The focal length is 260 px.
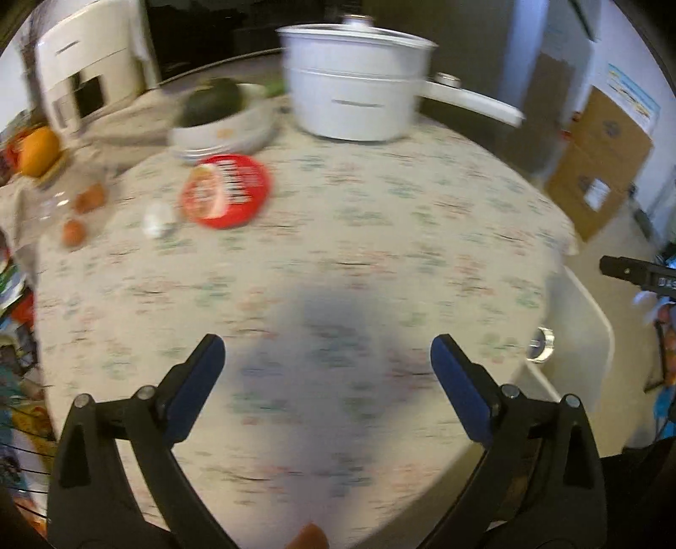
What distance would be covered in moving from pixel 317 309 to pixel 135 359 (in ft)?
0.61

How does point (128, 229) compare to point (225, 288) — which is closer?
point (225, 288)

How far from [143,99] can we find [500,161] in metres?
0.70

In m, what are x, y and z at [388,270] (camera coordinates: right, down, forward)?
(0.058, 0.004, 0.245)

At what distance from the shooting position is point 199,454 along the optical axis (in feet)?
0.48

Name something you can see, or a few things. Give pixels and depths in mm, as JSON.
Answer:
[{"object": "white lidded pot", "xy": [355, 85], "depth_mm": 273}, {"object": "patterned tablecloth", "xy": [338, 237], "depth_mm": 266}, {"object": "dark green vegetable", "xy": [216, 106], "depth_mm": 276}]

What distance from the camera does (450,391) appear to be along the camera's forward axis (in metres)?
0.09

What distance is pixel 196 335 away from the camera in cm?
20.4

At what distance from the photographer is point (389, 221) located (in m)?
0.28

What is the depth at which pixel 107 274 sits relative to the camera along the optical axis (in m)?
0.23

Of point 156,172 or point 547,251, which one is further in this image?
point 156,172

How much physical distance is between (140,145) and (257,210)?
1.171ft

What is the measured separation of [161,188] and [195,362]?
0.33 m

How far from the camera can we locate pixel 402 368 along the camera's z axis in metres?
0.19

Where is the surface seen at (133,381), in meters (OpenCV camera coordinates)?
(-0.179, 0.106, 0.173)

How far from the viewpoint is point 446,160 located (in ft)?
1.17

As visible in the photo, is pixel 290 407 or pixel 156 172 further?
pixel 156 172

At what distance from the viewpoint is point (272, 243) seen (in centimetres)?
26.1
